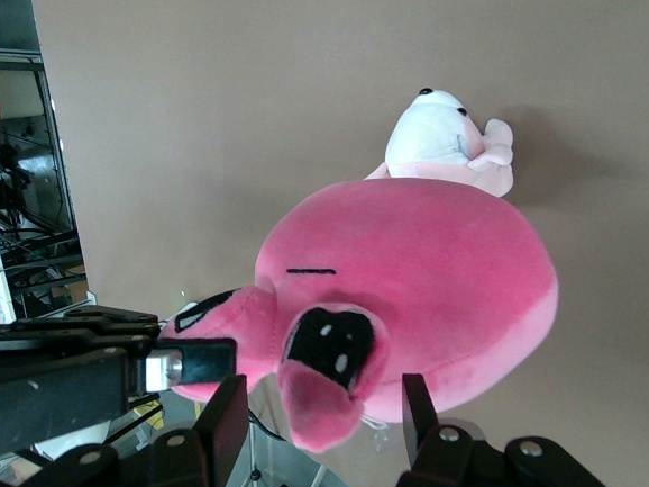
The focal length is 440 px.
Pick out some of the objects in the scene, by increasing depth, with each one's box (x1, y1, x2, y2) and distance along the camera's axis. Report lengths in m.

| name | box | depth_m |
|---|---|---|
| pink plush toy | [164, 179, 557, 452] | 0.202 |
| white plush toy | [367, 89, 513, 197] | 0.430 |

